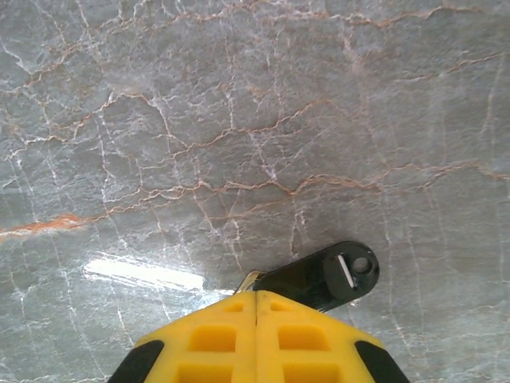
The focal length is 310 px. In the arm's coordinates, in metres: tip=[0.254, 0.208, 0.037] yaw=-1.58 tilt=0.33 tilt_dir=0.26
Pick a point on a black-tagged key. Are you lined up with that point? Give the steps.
Black-tagged key: pixel (327, 275)
Spot straight below the gripper: (264, 277)
Offset right in the picture ≈ 0.022 m
Offset up in the picture ≈ 0.002 m
Picture right, in the arm's axes = (cos(yaw), sin(yaw)) = (cos(-1.58), sin(-1.58)) = (-0.009, -1.000)
Picture up, in the arm's axes = (-sin(yaw), cos(yaw)) = (1.000, -0.009)
Move = offset right × picture right + offset up × picture up = 0.022 × (-0.009, -1.000) + 0.002 × (1.000, -0.009) = (0.002, -0.022) m
New position = tip + move = (0.254, 0.208) + (0.002, -0.022) = (0.256, 0.186) m
Distance to move = √(0.002² + (-0.022)²) = 0.022 m
Lined up (within 0.02 m)? 0.022 ≥ 0.02, so no
